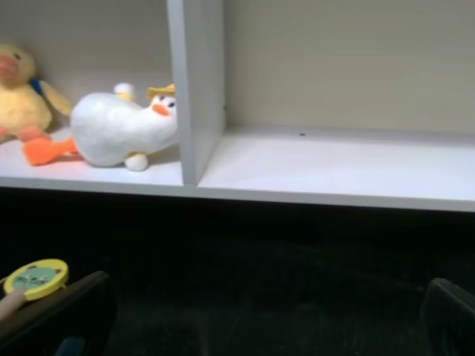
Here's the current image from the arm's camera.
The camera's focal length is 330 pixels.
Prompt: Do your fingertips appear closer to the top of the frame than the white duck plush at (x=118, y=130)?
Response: no

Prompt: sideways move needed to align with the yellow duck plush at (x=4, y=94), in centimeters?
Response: 31.2 to the left

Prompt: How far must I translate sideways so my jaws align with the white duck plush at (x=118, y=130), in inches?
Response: 5.9 to the left

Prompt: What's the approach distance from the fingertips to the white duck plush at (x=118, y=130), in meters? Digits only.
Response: 0.220

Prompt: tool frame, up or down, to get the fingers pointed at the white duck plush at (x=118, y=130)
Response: down

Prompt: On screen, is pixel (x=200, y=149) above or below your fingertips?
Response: above

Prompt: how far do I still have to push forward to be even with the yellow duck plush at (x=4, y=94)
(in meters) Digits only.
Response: 0.295

